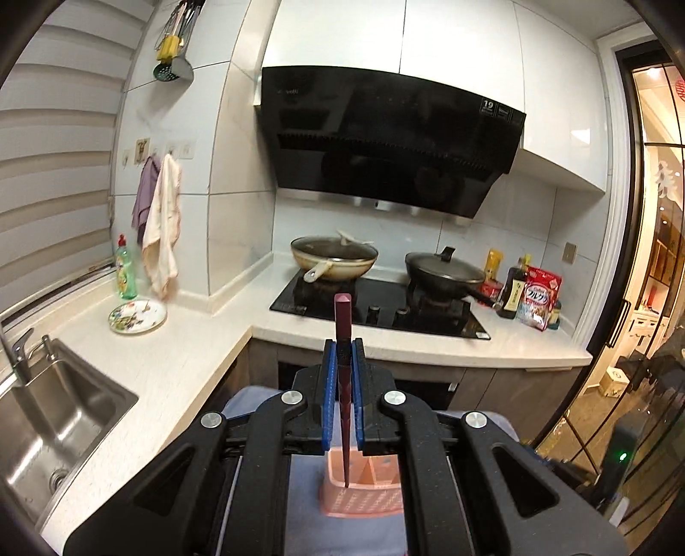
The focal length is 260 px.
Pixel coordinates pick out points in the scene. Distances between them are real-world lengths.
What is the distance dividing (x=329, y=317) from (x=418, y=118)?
709mm

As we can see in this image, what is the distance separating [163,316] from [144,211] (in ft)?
1.04

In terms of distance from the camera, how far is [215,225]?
27.36 inches

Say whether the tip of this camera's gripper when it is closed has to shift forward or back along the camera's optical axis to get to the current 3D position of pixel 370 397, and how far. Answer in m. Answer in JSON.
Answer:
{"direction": "back", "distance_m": 0.050}

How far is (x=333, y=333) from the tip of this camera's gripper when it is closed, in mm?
637

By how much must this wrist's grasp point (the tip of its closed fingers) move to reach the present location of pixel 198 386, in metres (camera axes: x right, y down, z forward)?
(-0.304, 0.194, 0.329)

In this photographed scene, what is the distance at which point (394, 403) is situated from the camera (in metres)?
0.07

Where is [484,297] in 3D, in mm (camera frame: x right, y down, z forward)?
(403, 57, 675)

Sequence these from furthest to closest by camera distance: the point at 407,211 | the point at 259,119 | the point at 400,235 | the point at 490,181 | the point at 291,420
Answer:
the point at 400,235, the point at 407,211, the point at 490,181, the point at 259,119, the point at 291,420

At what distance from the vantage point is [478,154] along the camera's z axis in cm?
74.3

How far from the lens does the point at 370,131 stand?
76.6 cm

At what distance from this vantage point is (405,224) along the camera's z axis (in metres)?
1.19

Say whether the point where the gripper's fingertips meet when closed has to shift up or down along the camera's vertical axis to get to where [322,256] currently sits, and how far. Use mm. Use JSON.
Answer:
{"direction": "up", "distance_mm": 103}

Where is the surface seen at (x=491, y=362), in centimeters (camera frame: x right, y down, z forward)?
(47.0, 26.9, 71.1)

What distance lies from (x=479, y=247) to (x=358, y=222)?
0.62 metres

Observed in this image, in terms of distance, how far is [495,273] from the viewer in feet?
3.84

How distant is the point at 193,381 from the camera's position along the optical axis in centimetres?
46.8

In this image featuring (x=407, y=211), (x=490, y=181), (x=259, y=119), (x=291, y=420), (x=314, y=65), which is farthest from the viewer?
(x=407, y=211)

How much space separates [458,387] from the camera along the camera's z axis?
76.7cm

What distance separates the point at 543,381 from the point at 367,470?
0.86m

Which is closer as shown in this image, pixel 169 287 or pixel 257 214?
pixel 169 287

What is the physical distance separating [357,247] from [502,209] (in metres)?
0.79

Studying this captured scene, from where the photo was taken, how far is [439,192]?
1006 millimetres

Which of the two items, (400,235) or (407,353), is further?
(400,235)

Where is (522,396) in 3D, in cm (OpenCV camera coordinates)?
(69.1, 46.1, 77.0)

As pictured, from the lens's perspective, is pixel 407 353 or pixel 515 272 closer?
pixel 407 353

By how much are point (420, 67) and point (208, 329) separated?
1.03 metres
